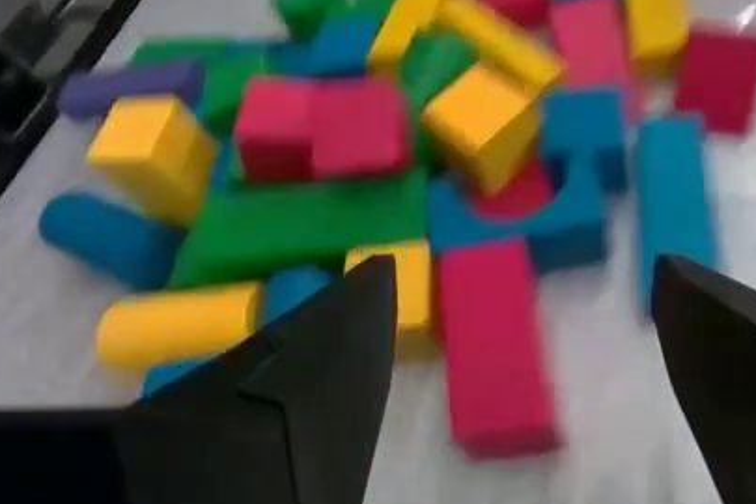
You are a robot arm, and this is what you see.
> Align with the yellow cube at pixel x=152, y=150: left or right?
left
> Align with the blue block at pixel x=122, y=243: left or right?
left
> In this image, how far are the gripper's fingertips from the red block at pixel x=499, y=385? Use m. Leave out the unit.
0.079
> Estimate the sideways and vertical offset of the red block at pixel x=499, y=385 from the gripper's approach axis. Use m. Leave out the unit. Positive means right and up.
-0.001, -0.062
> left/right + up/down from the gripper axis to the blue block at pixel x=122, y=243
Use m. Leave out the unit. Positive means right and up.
-0.150, -0.054
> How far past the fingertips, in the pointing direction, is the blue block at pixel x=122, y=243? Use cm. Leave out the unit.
12.4
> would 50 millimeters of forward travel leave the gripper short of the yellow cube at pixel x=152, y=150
yep
